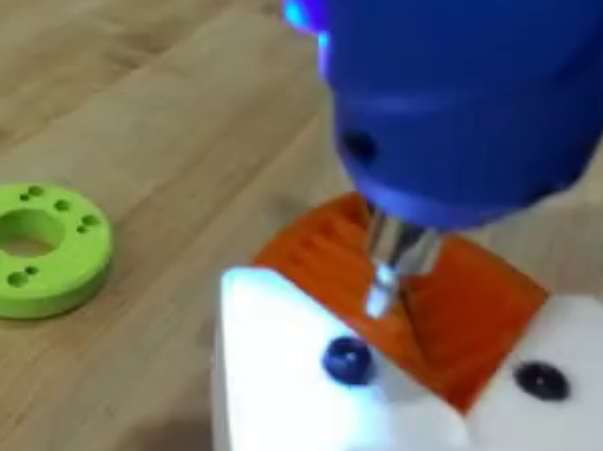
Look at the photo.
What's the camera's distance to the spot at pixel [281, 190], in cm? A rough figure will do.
48 cm.
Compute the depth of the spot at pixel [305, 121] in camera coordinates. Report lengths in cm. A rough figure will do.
55 cm.
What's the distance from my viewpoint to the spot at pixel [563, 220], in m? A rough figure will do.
0.53 m.
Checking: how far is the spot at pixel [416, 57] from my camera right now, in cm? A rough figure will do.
9 cm.
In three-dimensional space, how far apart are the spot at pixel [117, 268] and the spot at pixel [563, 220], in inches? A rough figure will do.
12 in.
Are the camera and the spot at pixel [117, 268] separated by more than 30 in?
No.
